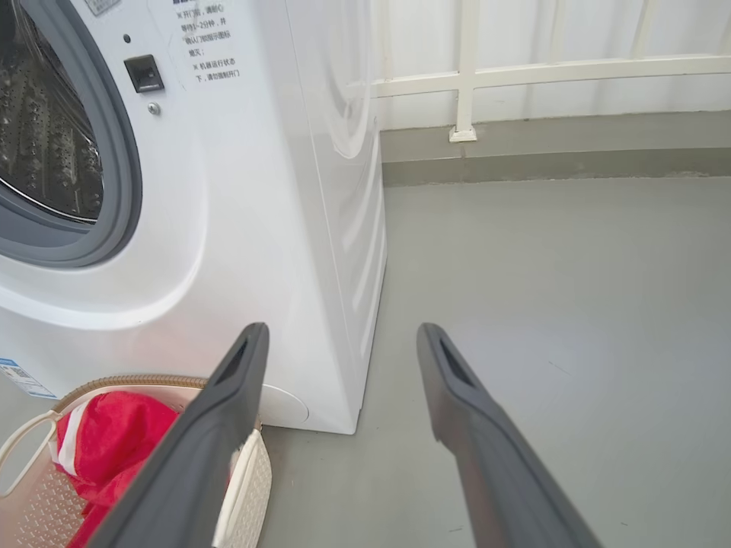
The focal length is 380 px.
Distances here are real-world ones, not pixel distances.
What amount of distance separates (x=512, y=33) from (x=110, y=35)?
1.20 metres

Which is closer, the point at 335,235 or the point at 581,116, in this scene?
the point at 335,235

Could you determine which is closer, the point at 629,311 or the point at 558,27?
the point at 629,311

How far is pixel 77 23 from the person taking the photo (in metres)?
0.24

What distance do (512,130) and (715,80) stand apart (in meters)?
0.58

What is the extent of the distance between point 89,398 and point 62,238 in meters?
0.23

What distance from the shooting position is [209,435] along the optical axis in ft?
0.22

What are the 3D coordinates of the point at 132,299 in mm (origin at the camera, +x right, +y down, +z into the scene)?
(-277, 29, 414)

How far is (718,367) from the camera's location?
1.934 feet

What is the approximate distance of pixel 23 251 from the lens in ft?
1.28

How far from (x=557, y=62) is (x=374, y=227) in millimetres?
875

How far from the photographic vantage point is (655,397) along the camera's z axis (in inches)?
22.01

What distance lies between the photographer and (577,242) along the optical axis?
87.1cm

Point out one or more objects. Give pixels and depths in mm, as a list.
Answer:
- white railing (529, 69): 1138 mm

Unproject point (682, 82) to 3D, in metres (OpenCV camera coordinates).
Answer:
(0.933, -0.564, 1.190)

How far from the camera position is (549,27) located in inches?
44.19

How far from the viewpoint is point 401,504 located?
1.525ft

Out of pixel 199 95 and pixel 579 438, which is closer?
pixel 199 95
